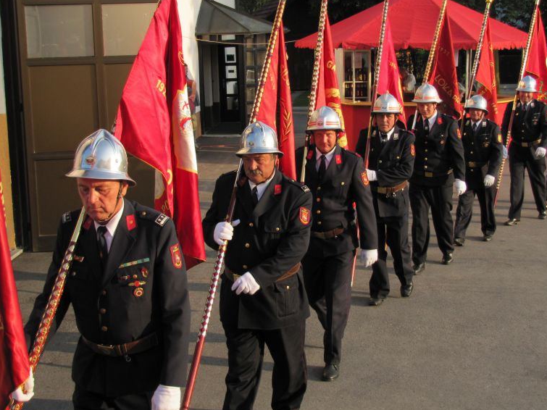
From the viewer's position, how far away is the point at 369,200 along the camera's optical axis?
228 inches

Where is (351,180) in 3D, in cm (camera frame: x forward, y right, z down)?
(574, 60, -19)

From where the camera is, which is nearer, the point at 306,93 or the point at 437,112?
the point at 437,112

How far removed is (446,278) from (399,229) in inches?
43.8

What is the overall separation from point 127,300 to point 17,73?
588 cm

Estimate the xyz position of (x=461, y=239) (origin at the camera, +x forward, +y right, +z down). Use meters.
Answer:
(9.64, 2.39, 0.44)

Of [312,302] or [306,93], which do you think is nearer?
[312,302]

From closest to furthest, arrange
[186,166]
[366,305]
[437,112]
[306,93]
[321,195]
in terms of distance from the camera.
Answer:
[186,166]
[321,195]
[366,305]
[437,112]
[306,93]

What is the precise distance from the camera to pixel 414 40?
15.7 meters

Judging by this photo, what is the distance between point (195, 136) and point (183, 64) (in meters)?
15.1

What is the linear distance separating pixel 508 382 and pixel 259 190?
235 cm

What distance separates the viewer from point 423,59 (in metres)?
25.7

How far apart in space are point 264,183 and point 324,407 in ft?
5.27

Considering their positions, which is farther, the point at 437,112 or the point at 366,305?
the point at 437,112

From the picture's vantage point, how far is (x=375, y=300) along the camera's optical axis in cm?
726

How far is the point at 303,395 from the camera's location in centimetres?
502

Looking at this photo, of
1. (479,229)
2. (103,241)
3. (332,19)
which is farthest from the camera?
(332,19)

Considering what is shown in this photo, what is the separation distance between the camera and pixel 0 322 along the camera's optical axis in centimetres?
345

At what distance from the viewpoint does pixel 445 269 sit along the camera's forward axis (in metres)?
8.46

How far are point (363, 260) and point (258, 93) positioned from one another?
4.95 ft

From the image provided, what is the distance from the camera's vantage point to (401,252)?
7359 millimetres

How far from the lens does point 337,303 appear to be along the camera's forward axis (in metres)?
5.61

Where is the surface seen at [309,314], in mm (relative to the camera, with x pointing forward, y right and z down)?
(4645, 218, 668)
